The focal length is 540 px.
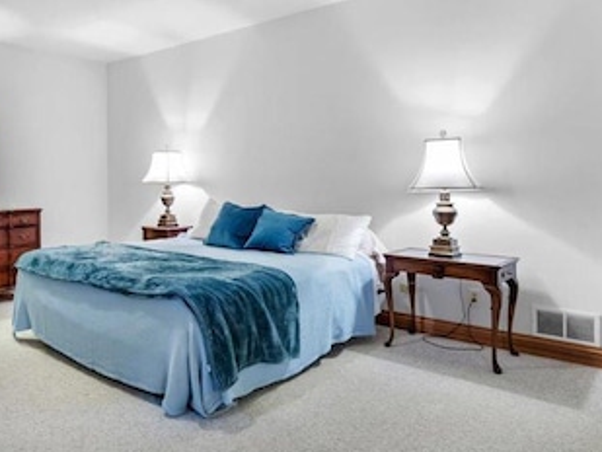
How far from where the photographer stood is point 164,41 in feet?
17.6

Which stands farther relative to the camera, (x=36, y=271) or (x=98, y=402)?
(x=36, y=271)

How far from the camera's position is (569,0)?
3.65 meters

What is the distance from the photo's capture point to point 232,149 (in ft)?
17.2

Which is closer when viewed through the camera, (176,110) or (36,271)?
(36,271)

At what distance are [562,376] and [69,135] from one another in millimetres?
5022

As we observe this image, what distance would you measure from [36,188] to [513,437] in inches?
191

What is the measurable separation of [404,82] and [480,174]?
881mm

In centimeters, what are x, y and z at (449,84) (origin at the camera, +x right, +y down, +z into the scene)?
(102, -104, 410)

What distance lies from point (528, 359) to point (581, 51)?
6.36ft

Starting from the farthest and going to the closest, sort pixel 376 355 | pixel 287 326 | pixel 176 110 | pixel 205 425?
pixel 176 110
pixel 376 355
pixel 287 326
pixel 205 425

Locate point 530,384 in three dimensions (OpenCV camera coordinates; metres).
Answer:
(1.20, 0.84, 3.39)

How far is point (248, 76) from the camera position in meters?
5.07

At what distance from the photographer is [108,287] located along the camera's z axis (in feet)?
9.73

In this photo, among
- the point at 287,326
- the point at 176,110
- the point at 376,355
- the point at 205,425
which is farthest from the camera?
the point at 176,110

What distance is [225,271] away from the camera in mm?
3174

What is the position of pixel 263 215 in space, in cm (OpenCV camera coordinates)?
(-32, -10, 427)

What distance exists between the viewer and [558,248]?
12.6ft

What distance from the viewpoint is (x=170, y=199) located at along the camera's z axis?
5.39m

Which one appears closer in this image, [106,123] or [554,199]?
[554,199]

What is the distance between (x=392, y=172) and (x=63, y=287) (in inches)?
102

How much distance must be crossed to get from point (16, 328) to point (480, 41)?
3862 mm

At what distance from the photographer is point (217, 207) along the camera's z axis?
5.02 meters
